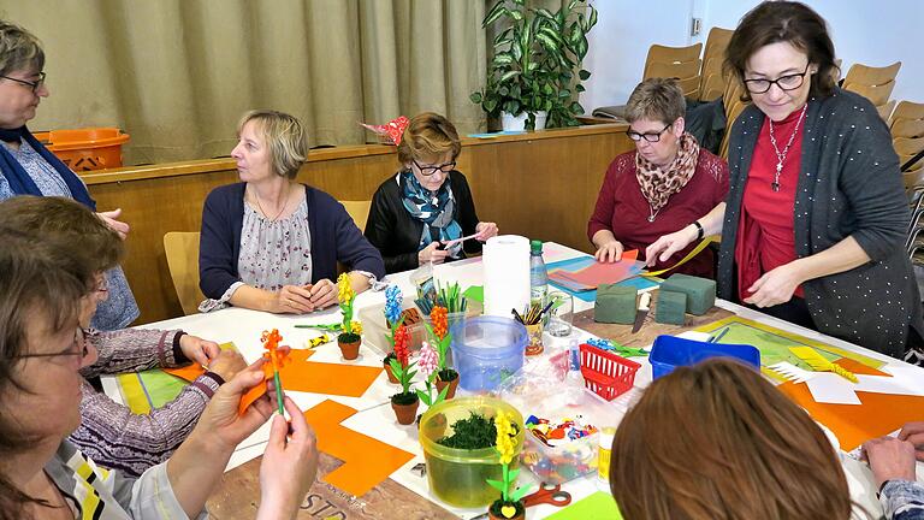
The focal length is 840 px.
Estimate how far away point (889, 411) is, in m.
1.734
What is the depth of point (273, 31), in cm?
344.4
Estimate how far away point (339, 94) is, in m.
3.633
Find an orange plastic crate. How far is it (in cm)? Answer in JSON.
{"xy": [86, 147], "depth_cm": 287.7}
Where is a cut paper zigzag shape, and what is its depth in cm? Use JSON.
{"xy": [353, 450], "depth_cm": 166.4}
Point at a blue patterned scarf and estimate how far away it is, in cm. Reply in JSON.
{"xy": [432, 212], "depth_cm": 295.8}
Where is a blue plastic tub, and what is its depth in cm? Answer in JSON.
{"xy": [694, 354], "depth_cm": 178.1}
